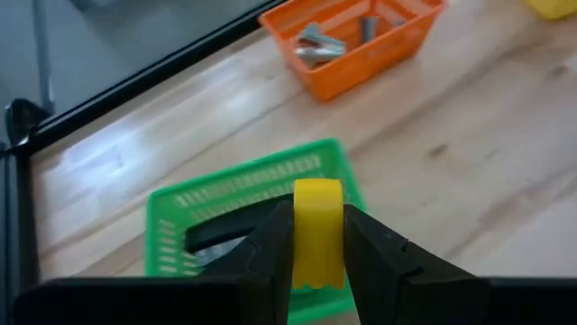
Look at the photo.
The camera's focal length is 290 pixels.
Should you shift left or right to be lined up with the green basket located at (261,195)?
Answer:
left
Measure how far the black stapler located at (215,236) sits above or below the gripper's centerline in the wrist view. In mm, please.
Answer:
69 down
By how much should the gripper move forward to bring its tips level with the black stapler located at (215,236) in mm? Leave out the unit.
Answer:
89
If the gripper were to line up with the black stapler located at (215,236), would it shift left or right?
Answer:
left
Relative to the gripper, how far over to the left or right is the yellow tape roll located at (317,225) in mm?
Answer:
1 to the left
